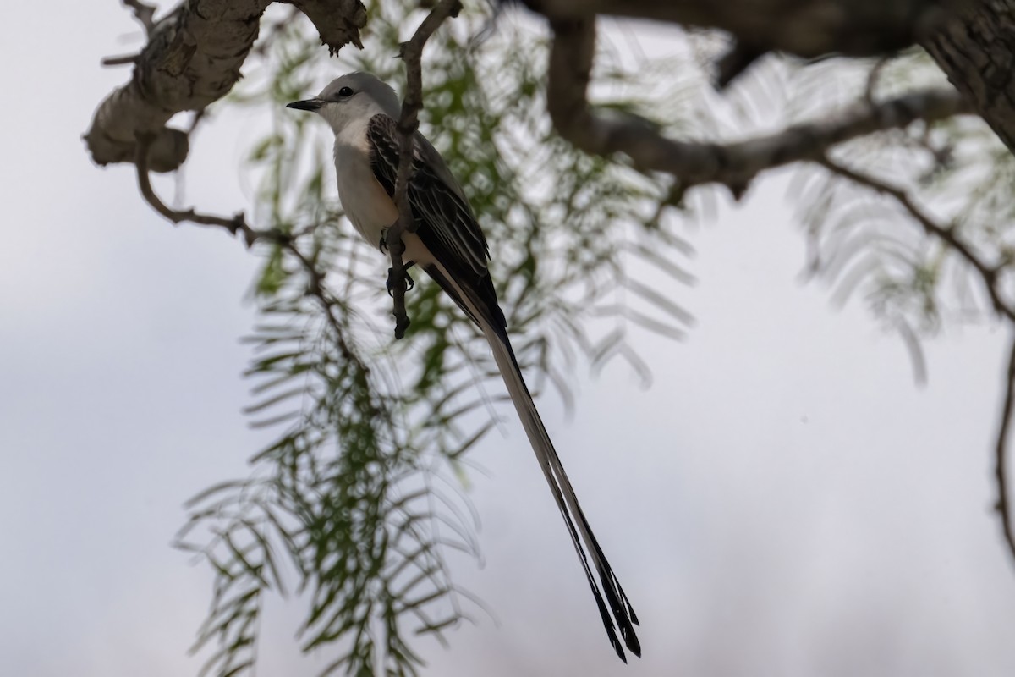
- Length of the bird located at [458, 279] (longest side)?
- ~29.9 cm
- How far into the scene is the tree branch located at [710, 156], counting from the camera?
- ~93.3 cm
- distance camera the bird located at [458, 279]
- ~73.9 cm
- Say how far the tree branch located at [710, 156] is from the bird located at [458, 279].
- ~25.1 cm
